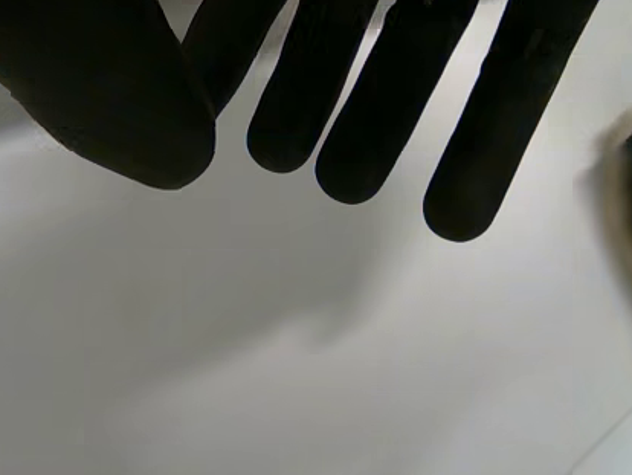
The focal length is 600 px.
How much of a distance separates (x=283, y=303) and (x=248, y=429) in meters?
0.04

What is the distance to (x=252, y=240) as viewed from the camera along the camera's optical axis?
189mm

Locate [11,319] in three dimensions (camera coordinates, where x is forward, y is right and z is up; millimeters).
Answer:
(153, -80, -22)

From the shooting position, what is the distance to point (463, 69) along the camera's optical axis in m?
0.25

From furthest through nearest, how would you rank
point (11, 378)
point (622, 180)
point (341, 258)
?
1. point (622, 180)
2. point (341, 258)
3. point (11, 378)

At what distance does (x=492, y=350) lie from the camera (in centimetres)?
21.8

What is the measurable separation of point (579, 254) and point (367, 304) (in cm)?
10.1

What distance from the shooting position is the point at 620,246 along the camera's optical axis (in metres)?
0.25

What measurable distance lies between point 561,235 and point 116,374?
0.18 meters

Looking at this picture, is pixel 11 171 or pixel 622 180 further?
pixel 622 180

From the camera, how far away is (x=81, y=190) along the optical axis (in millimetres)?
169

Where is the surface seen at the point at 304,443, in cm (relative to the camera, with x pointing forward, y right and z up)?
(17.8, -0.4, -6.0)

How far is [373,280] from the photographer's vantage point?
20.4 centimetres

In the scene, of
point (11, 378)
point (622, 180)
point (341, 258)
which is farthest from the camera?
point (622, 180)

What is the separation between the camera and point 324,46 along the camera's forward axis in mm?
125

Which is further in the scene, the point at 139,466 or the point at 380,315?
the point at 380,315

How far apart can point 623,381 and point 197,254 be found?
0.17 m

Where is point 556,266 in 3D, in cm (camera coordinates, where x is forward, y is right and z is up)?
(24.0, 9.3, -1.1)

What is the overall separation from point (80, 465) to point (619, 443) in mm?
191

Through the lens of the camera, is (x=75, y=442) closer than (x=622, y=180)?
Yes

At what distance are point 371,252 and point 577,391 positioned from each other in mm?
96

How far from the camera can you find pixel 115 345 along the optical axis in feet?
0.53

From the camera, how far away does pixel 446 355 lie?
0.21 meters
